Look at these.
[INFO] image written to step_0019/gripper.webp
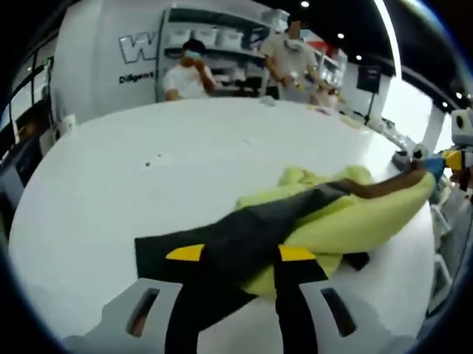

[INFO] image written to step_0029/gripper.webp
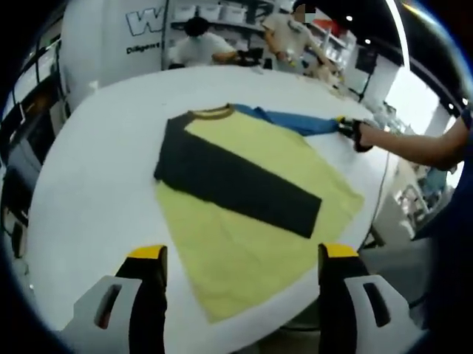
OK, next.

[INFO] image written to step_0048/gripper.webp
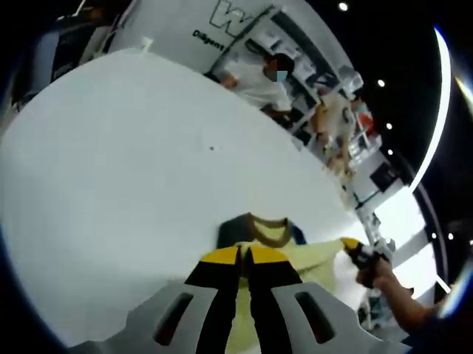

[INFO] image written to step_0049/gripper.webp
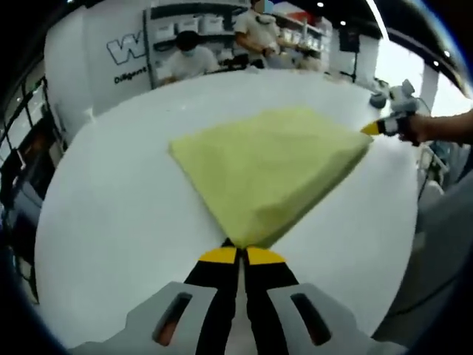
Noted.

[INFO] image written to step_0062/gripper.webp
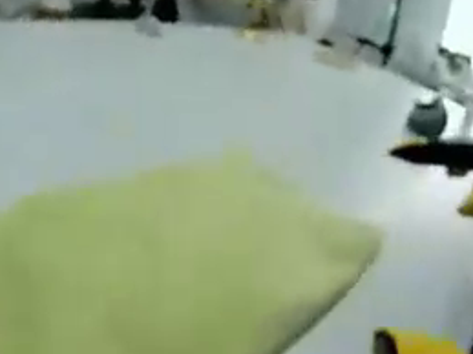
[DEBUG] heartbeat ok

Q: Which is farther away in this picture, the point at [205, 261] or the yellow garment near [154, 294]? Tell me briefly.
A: The point at [205, 261] is the farther one.
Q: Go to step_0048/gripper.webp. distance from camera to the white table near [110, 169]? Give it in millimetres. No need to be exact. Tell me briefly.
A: Roughly 171mm from the viewpoint.
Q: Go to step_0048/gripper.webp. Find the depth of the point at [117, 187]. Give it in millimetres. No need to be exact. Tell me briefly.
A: It's roughly 166mm from the lens.
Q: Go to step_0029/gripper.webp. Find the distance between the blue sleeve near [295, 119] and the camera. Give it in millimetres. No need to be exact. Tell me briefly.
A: Roughly 476mm from the viewpoint.
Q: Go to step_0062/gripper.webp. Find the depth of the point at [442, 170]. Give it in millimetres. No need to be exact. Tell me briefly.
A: 742mm, roughly.
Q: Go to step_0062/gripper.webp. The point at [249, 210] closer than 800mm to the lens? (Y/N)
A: Y.
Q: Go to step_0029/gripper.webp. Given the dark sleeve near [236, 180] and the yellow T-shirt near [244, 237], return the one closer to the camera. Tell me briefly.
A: The yellow T-shirt is closer.
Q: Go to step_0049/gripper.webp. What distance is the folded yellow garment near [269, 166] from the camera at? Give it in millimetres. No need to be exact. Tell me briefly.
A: Around 199mm.
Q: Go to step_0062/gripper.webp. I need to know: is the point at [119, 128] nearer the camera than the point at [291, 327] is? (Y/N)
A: N.
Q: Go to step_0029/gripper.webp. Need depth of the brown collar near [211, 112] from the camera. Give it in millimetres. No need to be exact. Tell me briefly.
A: I'd say 408mm.
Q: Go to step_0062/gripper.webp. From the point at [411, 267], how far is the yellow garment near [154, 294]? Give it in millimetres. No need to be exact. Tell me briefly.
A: I get 290mm.
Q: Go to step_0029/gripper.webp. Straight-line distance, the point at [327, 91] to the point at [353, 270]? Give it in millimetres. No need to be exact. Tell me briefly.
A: 1468mm
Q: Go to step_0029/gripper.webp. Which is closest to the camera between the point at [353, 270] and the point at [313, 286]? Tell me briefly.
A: The point at [353, 270] is closest.
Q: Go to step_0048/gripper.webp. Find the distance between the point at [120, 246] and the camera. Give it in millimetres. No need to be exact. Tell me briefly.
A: Approximately 132mm.
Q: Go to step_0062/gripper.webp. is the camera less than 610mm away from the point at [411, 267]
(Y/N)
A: Y.
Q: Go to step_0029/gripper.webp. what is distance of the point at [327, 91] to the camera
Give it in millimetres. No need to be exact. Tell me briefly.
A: 1068mm from the camera.
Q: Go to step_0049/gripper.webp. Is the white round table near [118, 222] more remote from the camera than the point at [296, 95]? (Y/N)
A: N.
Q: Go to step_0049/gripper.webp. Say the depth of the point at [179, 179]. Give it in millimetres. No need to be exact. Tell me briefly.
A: It's 203mm away.
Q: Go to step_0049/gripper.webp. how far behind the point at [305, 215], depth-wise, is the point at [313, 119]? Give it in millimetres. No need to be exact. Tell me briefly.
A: That's about 160mm.
